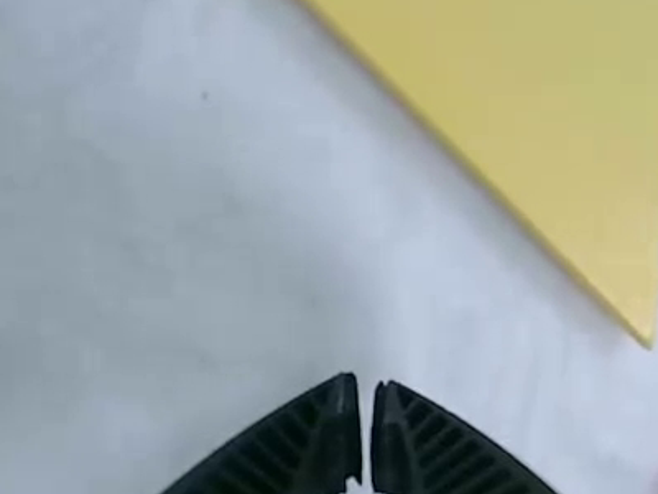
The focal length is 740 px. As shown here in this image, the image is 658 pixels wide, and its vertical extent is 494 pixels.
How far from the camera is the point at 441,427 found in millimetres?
109

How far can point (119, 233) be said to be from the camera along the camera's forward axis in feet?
0.406

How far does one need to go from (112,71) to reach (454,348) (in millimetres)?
70

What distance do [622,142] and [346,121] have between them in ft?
0.140

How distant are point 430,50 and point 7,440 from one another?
0.095m

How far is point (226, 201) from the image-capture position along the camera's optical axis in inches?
4.81

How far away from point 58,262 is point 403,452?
0.210ft

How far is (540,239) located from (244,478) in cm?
5.7

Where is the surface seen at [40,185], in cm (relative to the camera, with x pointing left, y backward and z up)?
(4.5, -12.3, 0.9)

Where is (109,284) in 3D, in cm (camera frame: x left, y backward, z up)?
(3.6, -12.5, -0.6)

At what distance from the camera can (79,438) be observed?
0.131m

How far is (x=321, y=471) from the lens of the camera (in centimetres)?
10.5

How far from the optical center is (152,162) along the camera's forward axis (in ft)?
0.399

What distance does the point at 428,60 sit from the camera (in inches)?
4.29

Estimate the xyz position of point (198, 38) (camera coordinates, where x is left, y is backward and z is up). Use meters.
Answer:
(0.020, -0.118, 0.031)

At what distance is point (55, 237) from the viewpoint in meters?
0.124

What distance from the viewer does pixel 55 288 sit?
0.413 ft

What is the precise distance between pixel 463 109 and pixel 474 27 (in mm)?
12
